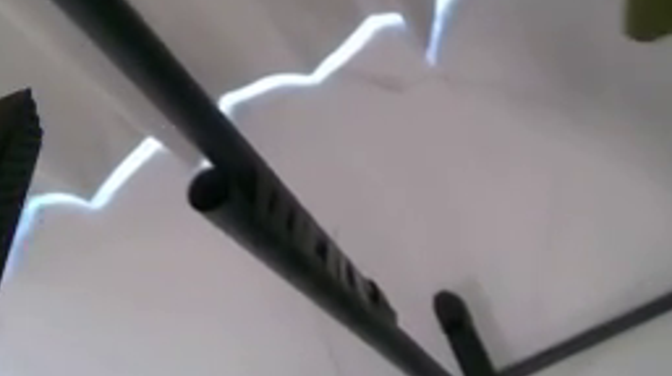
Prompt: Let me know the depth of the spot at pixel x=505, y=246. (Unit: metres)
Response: Around 1.144 metres.

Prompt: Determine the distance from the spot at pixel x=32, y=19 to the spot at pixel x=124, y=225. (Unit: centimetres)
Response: My estimate is 40.8 centimetres.

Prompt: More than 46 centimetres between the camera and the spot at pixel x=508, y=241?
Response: yes

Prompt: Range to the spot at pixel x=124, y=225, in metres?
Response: Its depth is about 1.374 metres.

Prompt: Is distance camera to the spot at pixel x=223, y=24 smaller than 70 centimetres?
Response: no

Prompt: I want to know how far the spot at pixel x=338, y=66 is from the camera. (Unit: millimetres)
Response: Somewhere near 1360 millimetres.

